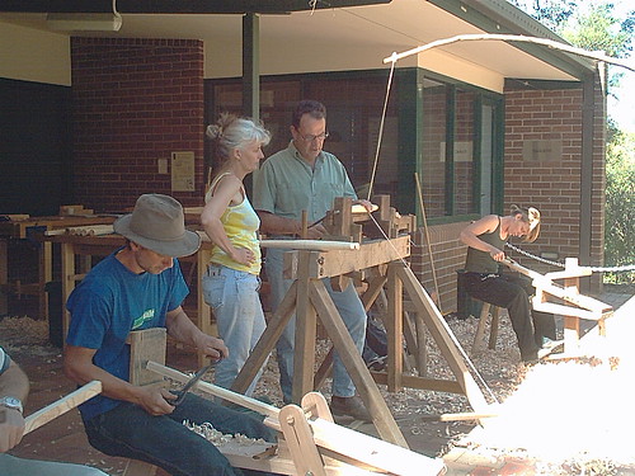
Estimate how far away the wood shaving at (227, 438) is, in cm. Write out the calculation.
Edges: (184, 420), (265, 445)
Real span ≈ 32.7 cm
Apparent span = √((265 - 184)² + (445 - 420)²) = 85 px
Focal length ≈ 890 px
Depth = focal length · real span / apparent span = 890 · 32.7 / 85 = 342.4 cm
